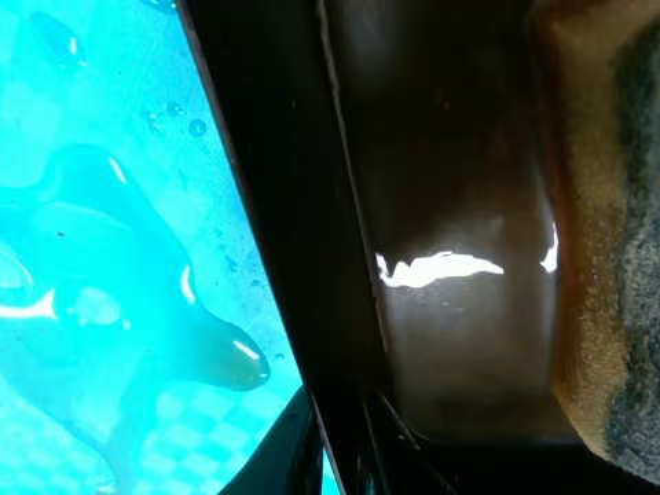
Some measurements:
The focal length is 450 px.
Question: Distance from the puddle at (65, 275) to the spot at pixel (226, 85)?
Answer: 0.080 metres

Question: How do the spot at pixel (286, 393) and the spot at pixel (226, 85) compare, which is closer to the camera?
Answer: the spot at pixel (226, 85)

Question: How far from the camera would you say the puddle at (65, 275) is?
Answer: 0.125 metres

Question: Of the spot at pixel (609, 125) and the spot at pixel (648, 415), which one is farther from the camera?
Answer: the spot at pixel (648, 415)

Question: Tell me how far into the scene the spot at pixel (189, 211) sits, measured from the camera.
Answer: 0.108 metres

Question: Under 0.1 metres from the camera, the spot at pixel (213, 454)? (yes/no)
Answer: no

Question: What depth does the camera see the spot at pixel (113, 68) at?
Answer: 0.092 metres

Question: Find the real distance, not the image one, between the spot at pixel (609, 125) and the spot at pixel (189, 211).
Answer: 0.090 metres

